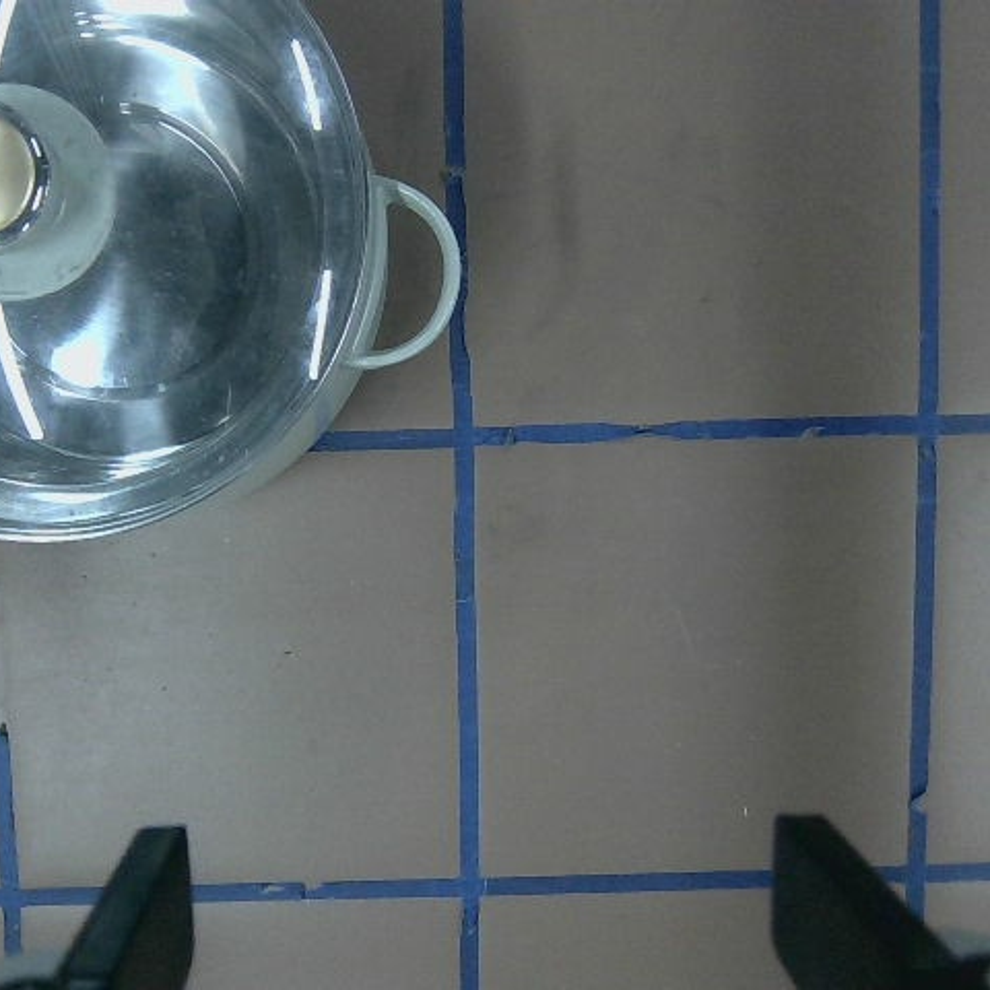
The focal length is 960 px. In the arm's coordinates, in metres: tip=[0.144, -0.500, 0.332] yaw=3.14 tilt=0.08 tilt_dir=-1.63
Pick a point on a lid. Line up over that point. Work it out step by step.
Lid: at (153, 312)
Where the gripper would land: (431, 598)
Offset right in the image ≈ -0.120 m
Offset up in the image ≈ 0.137 m
Image right, in the arm's axes = (cos(yaw), sin(yaw)) = (cos(3.14), sin(3.14)) = (-1.000, 0.002)
Image up, in the arm's axes = (-sin(yaw), cos(yaw)) = (-0.002, -1.000)
Move = offset right × image right + offset up × image up = -0.120 × (-1.000, 0.002) + 0.137 × (-0.002, -1.000) = (0.120, -0.137) m
Goal = tip + move = (0.144, -0.500) + (0.120, -0.137) = (0.264, -0.637) m
Length of the move = √(0.120² + (-0.137)²) = 0.182 m
Lined up before moving (within 0.02 m)? 0.182 ≥ 0.02, so no
